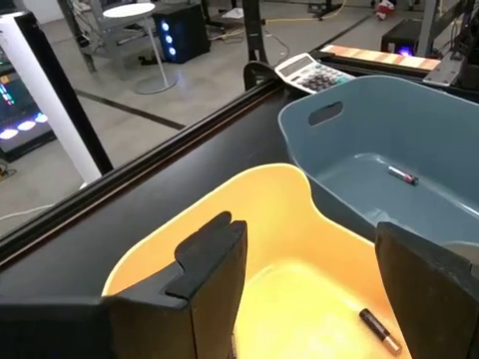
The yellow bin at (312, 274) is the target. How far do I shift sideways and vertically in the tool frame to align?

To center the yellow bin at (312, 274) on the tool axis, the gripper moves 2.3 centimetres right and 15.7 centimetres down.

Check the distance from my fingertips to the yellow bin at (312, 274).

From the end effector fingertips to the yellow bin at (312, 274) it is 25.4 centimetres.

